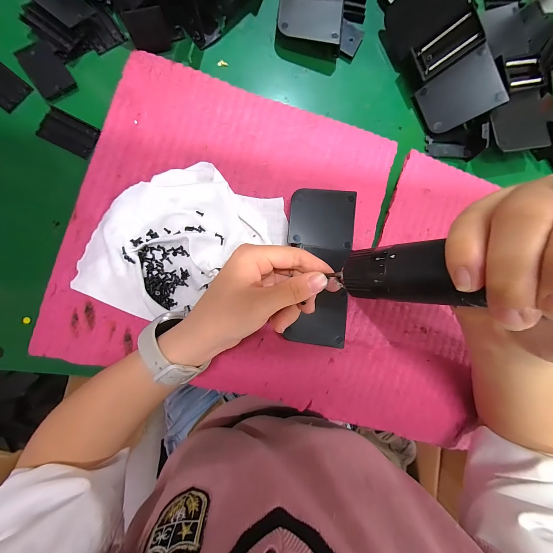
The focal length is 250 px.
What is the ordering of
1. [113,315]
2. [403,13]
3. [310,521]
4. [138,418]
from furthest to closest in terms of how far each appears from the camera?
[403,13]
[113,315]
[138,418]
[310,521]

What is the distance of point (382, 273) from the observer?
0.457ft

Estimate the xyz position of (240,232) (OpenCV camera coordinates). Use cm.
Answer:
(-3.8, -4.6, 26.0)

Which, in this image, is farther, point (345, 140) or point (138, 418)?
point (345, 140)

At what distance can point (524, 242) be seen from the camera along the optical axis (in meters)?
0.086

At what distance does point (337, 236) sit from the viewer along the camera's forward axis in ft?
0.856

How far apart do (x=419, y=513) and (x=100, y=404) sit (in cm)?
27.2

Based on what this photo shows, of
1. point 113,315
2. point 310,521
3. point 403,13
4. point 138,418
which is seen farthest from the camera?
point 403,13

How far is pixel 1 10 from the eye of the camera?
0.245m

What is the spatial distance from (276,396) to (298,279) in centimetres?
14.9

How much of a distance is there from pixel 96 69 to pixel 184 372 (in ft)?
1.076

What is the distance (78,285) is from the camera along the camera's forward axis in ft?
0.815

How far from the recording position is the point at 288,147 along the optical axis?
279 millimetres

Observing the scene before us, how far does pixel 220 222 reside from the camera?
0.863ft

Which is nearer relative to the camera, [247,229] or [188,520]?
[188,520]

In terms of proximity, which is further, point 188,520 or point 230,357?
point 230,357

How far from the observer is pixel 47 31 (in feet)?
0.802

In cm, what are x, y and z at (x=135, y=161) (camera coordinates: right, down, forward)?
(-14.8, -12.0, 25.8)

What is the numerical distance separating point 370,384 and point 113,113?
40.2 centimetres

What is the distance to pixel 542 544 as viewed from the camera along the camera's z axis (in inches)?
6.24

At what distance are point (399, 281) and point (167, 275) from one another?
0.219 meters

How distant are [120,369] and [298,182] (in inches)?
10.00

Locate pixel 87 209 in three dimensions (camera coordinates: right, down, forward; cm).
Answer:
(-19.2, -6.8, 25.1)
